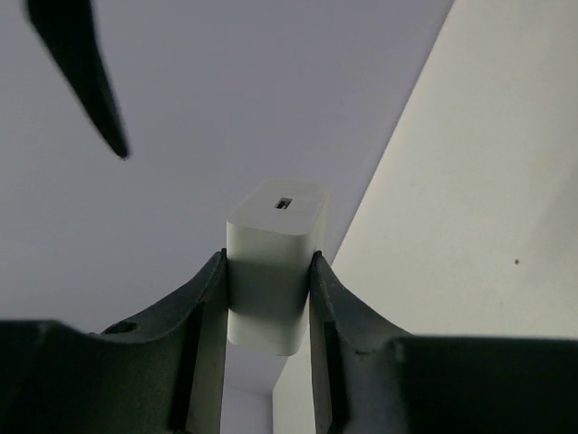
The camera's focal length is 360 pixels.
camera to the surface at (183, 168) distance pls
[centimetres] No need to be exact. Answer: 61cm.
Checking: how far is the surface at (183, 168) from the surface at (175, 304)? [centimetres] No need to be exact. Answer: About 55cm.
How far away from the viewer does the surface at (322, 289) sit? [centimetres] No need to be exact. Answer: It's about 11cm away.
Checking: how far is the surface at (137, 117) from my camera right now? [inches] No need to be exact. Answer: 22in or so.
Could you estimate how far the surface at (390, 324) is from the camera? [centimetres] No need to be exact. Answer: 8cm, roughly.
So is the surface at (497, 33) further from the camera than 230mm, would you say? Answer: Yes
